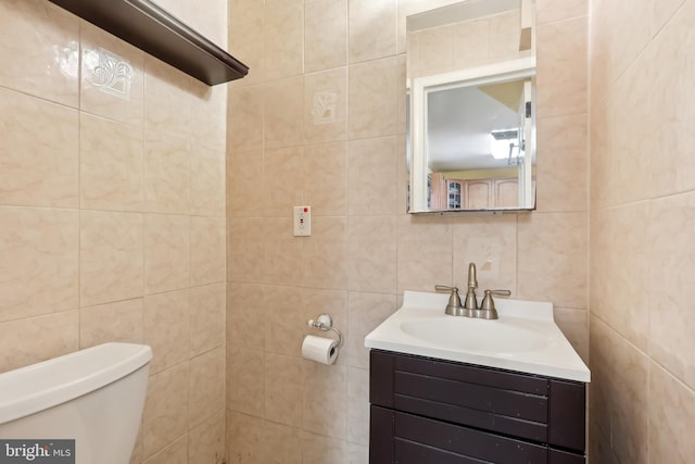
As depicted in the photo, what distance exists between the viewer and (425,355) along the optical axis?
83cm

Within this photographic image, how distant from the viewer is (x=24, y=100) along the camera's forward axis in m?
0.86

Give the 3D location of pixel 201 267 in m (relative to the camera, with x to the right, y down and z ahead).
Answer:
(-0.64, 0.16, 1.42)

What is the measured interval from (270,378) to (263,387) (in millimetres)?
62

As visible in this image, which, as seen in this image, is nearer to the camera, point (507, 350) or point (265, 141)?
point (507, 350)

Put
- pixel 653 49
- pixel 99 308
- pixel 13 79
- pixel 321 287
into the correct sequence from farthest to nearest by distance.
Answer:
pixel 321 287 → pixel 99 308 → pixel 13 79 → pixel 653 49

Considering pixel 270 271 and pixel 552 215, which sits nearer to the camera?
pixel 552 215

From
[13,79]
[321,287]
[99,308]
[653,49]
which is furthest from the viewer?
[321,287]

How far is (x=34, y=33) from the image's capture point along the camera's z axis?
876 mm

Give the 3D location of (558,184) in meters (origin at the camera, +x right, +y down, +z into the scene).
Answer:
(0.69, -0.16, 1.07)

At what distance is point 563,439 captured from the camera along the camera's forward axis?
27.5 inches

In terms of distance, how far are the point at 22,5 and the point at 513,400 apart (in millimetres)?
1576

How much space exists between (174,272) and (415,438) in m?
1.03

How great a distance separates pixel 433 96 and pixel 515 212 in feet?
1.67

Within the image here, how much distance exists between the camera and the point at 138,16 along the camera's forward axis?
981 mm

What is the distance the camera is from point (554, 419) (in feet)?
2.33

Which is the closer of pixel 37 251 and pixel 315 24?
pixel 37 251

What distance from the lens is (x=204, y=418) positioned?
4.69 feet

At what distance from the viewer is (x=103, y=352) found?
0.95m

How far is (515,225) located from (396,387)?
2.20 feet

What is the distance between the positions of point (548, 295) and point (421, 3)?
1140mm

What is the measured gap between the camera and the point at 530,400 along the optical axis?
2.40 feet

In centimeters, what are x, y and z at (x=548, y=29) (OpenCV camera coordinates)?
(66, -67, 108)
